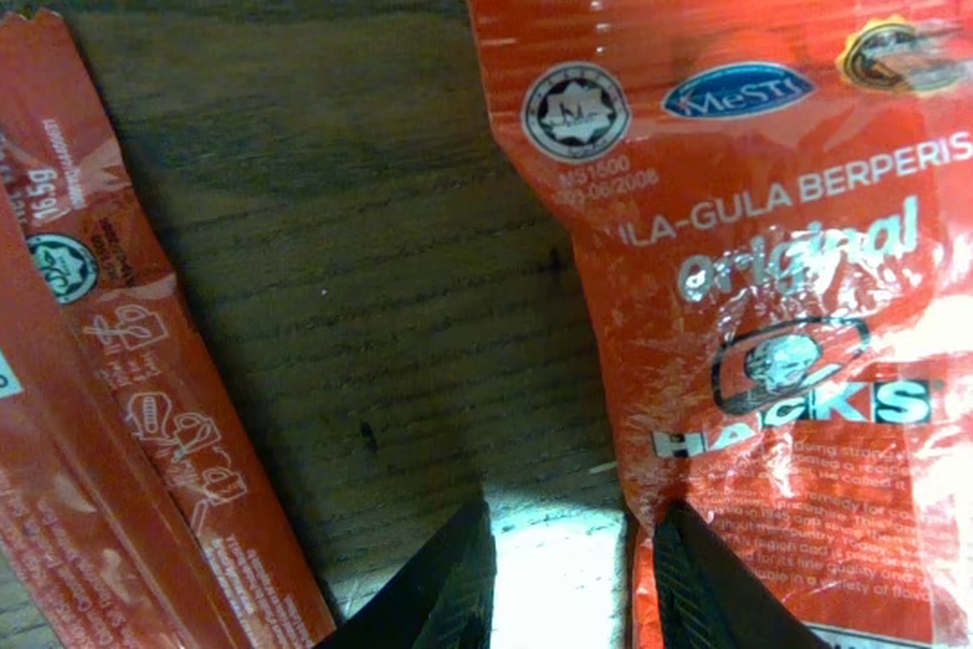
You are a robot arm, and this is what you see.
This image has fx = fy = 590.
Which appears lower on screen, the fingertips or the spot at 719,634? In the photo, the spot at 719,634 appears lower than the fingertips.
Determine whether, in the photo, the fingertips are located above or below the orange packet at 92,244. In the photo, the fingertips are below the orange packet at 92,244.
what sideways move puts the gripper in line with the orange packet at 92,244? 5.5 cm to the left, roughly.
